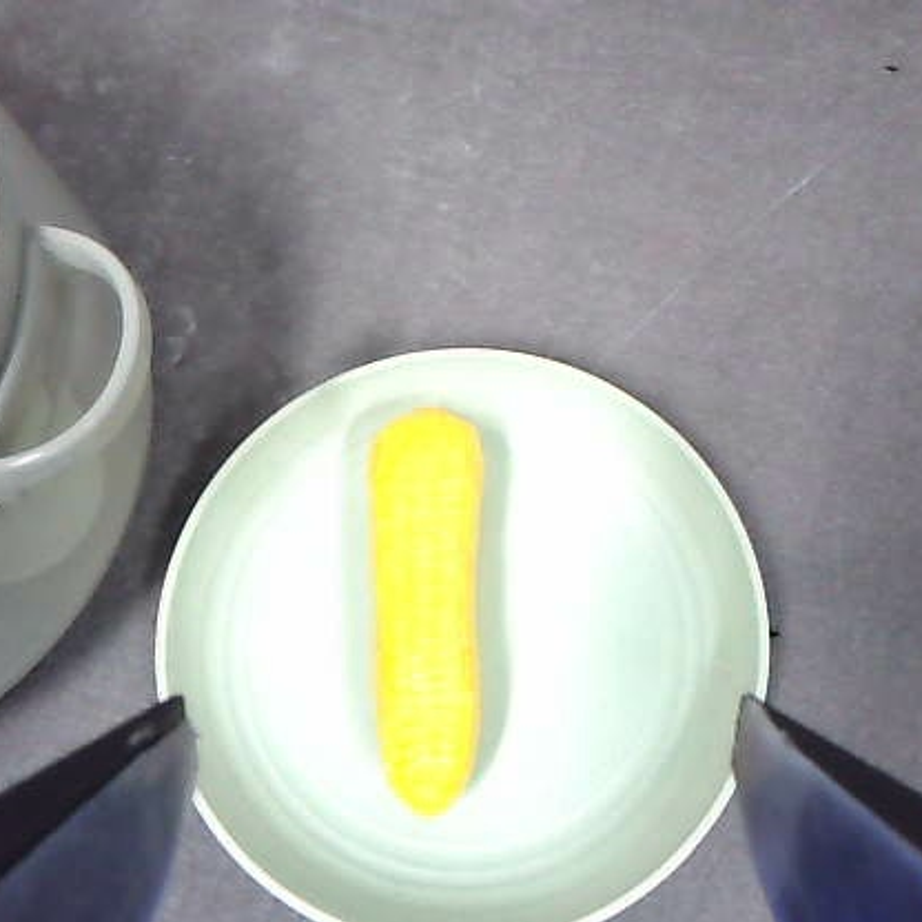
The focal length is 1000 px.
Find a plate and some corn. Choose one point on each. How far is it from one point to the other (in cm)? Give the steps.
Plate: pixel (626, 557), depth ≈ 35.3 cm
Corn: pixel (424, 612), depth ≈ 31.6 cm
Gap in the image plane ≈ 7.2 cm
Depth gap = 35.3 − 31.6 = 3.7 cm
Distance = √(gap in the image plane² + depth gap²) = √(7.2² + 3.7²) = 8.1 cm
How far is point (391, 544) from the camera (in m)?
0.324
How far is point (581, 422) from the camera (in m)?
0.358
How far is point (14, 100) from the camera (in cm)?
43.0
